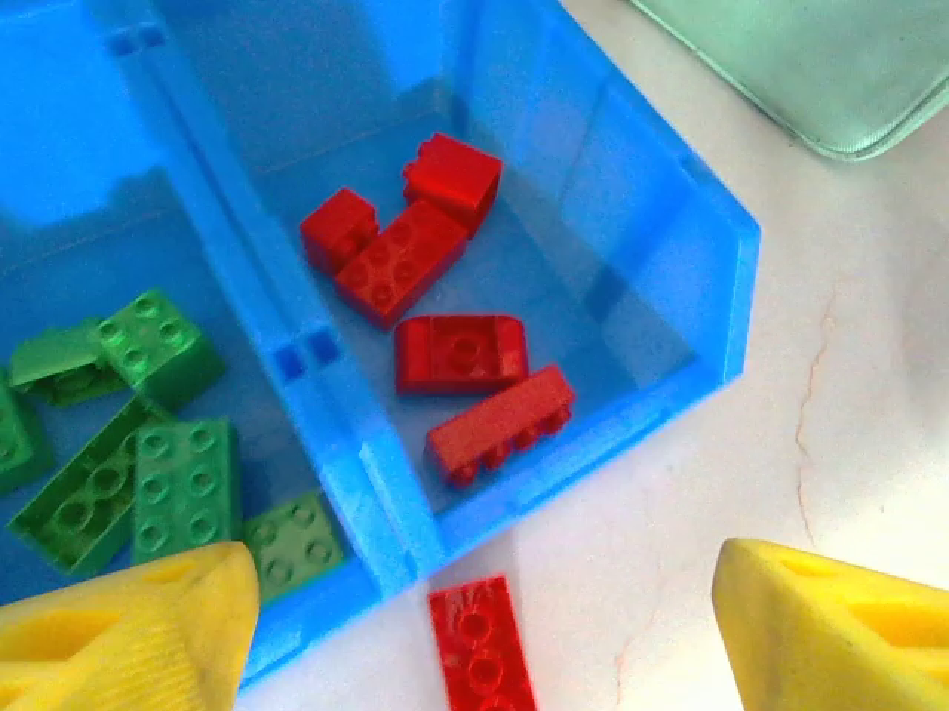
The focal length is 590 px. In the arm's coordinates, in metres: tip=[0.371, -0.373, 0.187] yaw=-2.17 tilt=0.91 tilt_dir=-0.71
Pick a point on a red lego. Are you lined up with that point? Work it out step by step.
Red lego: at (472, 615)
Spot straight below the gripper: (436, 608)
Error right in the picture ≈ 0.014 m
Error up in the picture ≈ -0.003 m
Picture right, in the arm's axes = (cos(yaw), sin(yaw)) = (cos(-2.17), sin(-2.17)) = (-0.564, -0.826)
Picture up, in the arm's axes = (-sin(yaw), cos(yaw)) = (0.826, -0.564)
Move = error right × picture right + error up × picture up = 0.014 × (-0.564, -0.826) + (-0.003) × (0.826, -0.564) = (-0.010, -0.010) m
New position = tip + move = (0.371, -0.373) + (-0.010, -0.010) = (0.361, -0.383) m
Distance to move = √((-0.010)² + (-0.010)²) = 0.014 m
Lined up (within 0.02 m)? 0.014 < 0.02, so yes
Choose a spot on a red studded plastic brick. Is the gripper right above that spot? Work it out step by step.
Red studded plastic brick: at (447, 354)
Spot straight below the gripper: (436, 608)
Error right in the picture ≈ 0.002 m
Error up in the picture ≈ 0.105 m
Picture right, in the arm's axes = (cos(yaw), sin(yaw)) = (cos(-2.17), sin(-2.17)) = (-0.564, -0.826)
Picture up, in the arm's axes = (-sin(yaw), cos(yaw)) = (0.826, -0.564)
Move = error right × picture right + error up × picture up = 0.002 × (-0.564, -0.826) + 0.105 × (0.826, -0.564) = (0.086, -0.061) m
New position = tip + move = (0.371, -0.373) + (0.086, -0.061) = (0.457, -0.434) m
Distance to move = √(0.086² + (-0.061)²) = 0.105 m
Lined up (within 0.02 m)? 0.105 ≥ 0.02, so no
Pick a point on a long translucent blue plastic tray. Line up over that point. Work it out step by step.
Long translucent blue plastic tray: at (175, 132)
Spot straight below the gripper: (436, 608)
Error right in the picture ≈ -0.092 m
Error up in the picture ≈ 0.136 m
Picture right, in the arm's axes = (cos(yaw), sin(yaw)) = (cos(-2.17), sin(-2.17)) = (-0.564, -0.826)
Picture up, in the arm's axes = (-sin(yaw), cos(yaw)) = (0.826, -0.564)
Move = error right × picture right + error up × picture up = -0.092 × (-0.564, -0.826) + 0.136 × (0.826, -0.564) = (0.164, -0.001) m
New position = tip + move = (0.371, -0.373) + (0.164, -0.001) = (0.535, -0.374) m
Distance to move = √(0.164² + (-0.001)²) = 0.164 m
Lined up already (within 0.02 m)? 0.164 ≥ 0.02, so no
